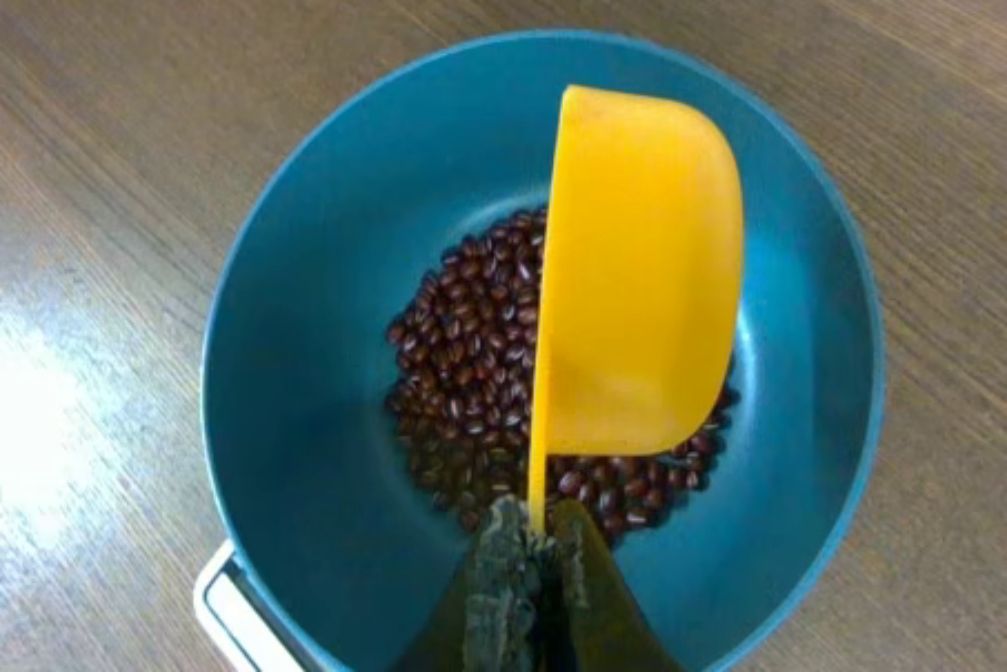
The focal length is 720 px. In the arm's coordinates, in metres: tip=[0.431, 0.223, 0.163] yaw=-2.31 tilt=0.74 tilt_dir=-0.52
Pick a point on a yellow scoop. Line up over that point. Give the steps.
Yellow scoop: at (639, 294)
Where the gripper would land: (628, 507)
Error right in the picture ≈ 0.013 m
Error up in the picture ≈ 0.032 m
Picture right, in the arm's axes = (cos(yaw), sin(yaw)) = (cos(-2.31), sin(-2.31)) = (-0.674, -0.739)
Picture up, in the arm's axes = (-sin(yaw), cos(yaw)) = (0.739, -0.674)
Move = error right * picture right + error up * picture up = 0.013 * (-0.674, -0.739) + 0.032 * (0.739, -0.674) = (0.015, -0.031) m
New position = tip + move = (0.431, 0.223) + (0.015, -0.031) = (0.446, 0.192) m
Length of the move = sqrt(0.015^2 + (-0.031)^2) = 0.034 m
Already lined up (within 0.02 m)? 0.034 >= 0.02, so no
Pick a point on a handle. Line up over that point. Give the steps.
Handle: at (238, 613)
Where the gripper would land: (628, 507)
Error right in the picture ≈ -0.143 m
Error up in the picture ≈ -0.040 m
Picture right, in the arm's axes = (cos(yaw), sin(yaw)) = (cos(-2.31), sin(-2.31)) = (-0.674, -0.739)
Picture up, in the arm's axes = (-sin(yaw), cos(yaw)) = (0.739, -0.674)
Move = error right * picture right + error up * picture up = -0.143 * (-0.674, -0.739) + (-0.040) * (0.739, -0.674) = (0.067, 0.133) m
New position = tip + move = (0.431, 0.223) + (0.067, 0.133) = (0.498, 0.356) m
Length of the move = sqrt(0.067^2 + 0.133^2) = 0.149 m
Already lined up (within 0.02 m)? 0.149 >= 0.02, so no
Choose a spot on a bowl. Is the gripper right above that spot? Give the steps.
Bowl: at (427, 159)
Where the gripper would land: (628, 507)
Error right in the picture ≈ -0.059 m
Error up in the picture ≈ 0.105 m
Picture right, in the arm's axes = (cos(yaw), sin(yaw)) = (cos(-2.31), sin(-2.31)) = (-0.674, -0.739)
Picture up, in the arm's axes = (-sin(yaw), cos(yaw)) = (0.739, -0.674)
Move = error right * picture right + error up * picture up = -0.059 * (-0.674, -0.739) + 0.105 * (0.739, -0.674) = (0.117, -0.027) m
New position = tip + move = (0.431, 0.223) + (0.117, -0.027) = (0.548, 0.196) m
Length of the move = sqrt(0.117^2 + (-0.027)^2) = 0.120 m
Lined up (within 0.02 m)? 0.120 >= 0.02, so no
